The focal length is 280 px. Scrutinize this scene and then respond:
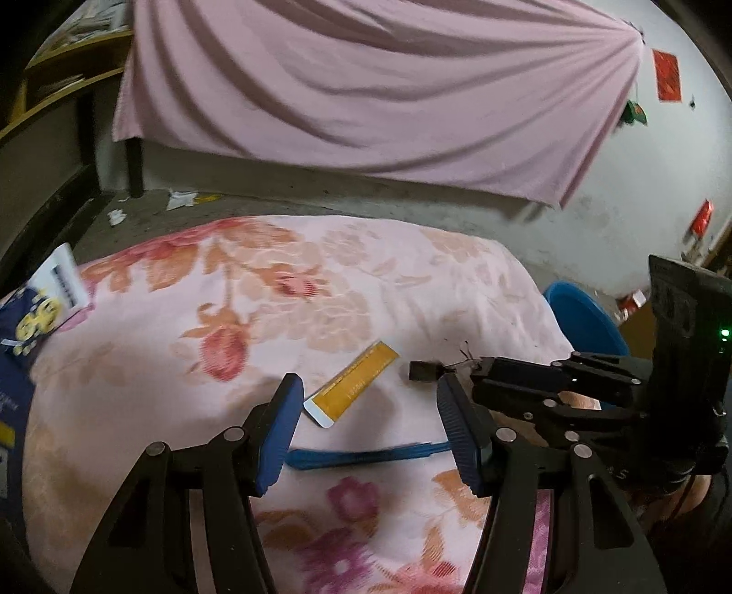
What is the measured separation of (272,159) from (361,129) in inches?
11.62

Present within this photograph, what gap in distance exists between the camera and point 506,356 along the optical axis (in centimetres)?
19.4

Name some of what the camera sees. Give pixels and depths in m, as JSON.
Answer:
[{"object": "yellow strip", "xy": [352, 388], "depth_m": 0.139}, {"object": "blue strip", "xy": [366, 456], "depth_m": 0.110}]

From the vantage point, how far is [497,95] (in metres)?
0.670

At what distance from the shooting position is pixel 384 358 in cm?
16.1

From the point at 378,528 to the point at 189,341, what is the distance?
0.122 metres

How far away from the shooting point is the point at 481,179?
916 mm

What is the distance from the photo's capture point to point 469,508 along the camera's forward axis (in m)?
0.101

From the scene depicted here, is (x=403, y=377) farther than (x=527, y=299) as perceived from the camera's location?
No

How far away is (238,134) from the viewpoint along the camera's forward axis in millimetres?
669

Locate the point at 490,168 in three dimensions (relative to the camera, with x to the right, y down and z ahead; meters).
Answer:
(0.459, -0.518, 0.879)

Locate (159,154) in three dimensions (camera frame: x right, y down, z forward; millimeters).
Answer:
(-792, -586, 731)

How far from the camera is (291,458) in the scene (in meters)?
0.099

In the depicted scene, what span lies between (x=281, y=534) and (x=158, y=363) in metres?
0.093

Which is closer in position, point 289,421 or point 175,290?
point 289,421

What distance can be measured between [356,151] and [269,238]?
769 mm

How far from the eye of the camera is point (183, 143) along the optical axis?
638mm

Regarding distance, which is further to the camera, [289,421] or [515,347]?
[515,347]
